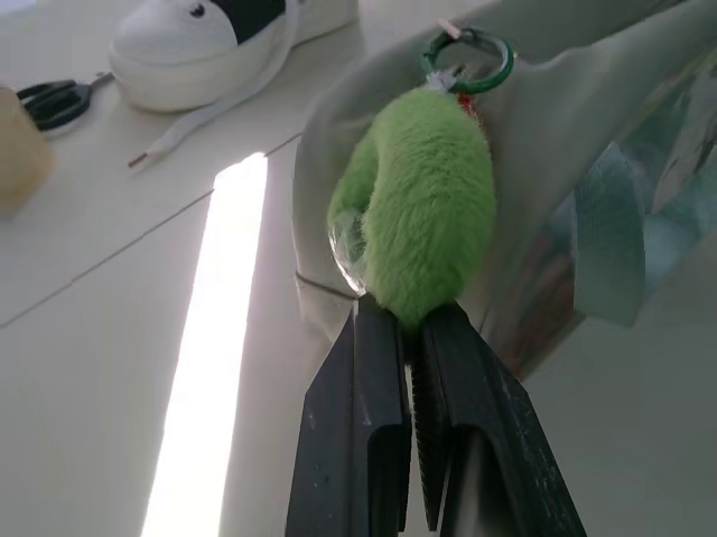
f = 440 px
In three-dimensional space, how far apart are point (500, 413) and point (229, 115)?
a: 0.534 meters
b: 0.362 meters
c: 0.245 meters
b
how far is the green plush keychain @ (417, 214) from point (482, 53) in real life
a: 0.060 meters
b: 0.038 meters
a
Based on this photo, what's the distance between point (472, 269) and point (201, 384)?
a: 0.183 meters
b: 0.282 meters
a
